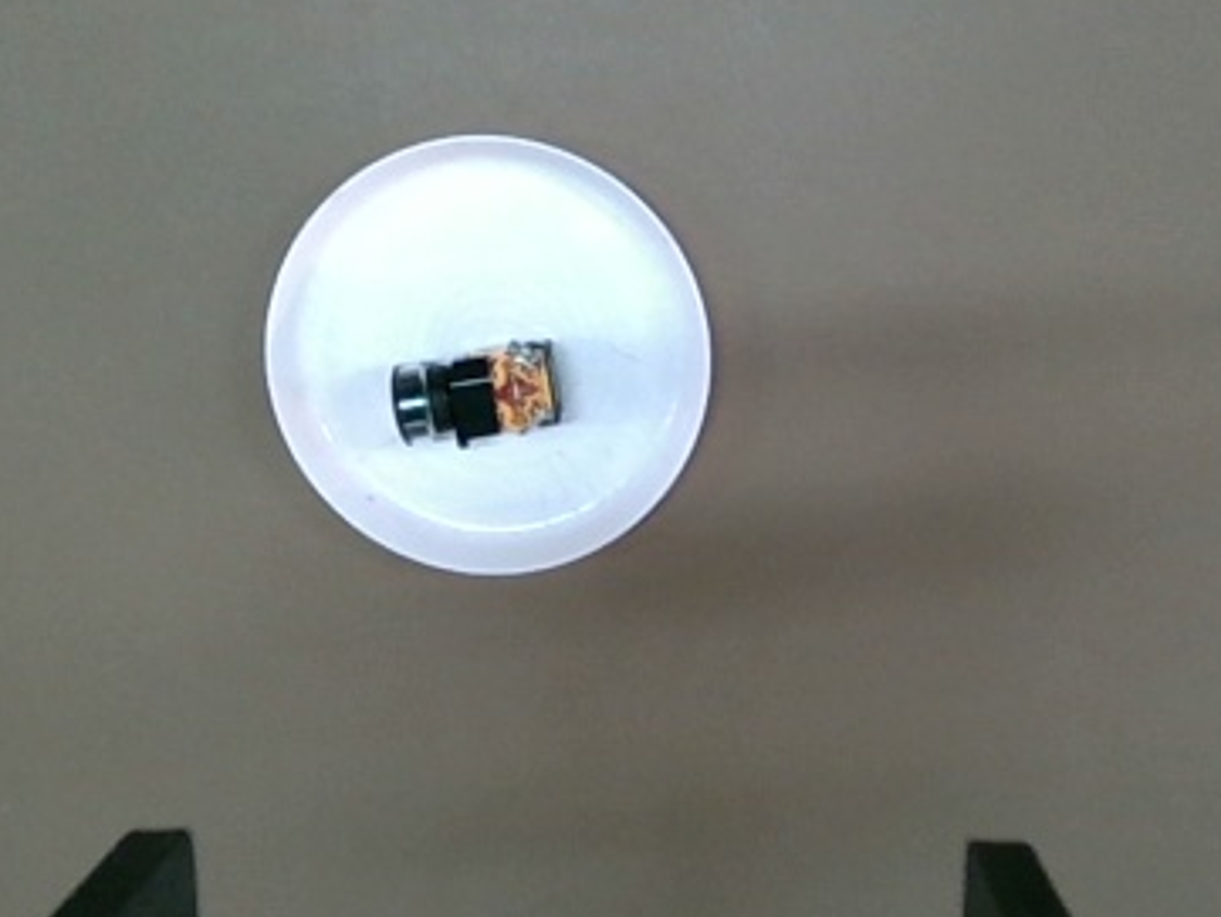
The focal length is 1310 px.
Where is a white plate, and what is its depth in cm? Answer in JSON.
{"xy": [454, 248], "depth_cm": 54.4}
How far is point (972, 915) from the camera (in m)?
0.14
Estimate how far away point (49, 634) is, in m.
0.58
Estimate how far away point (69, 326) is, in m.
0.56
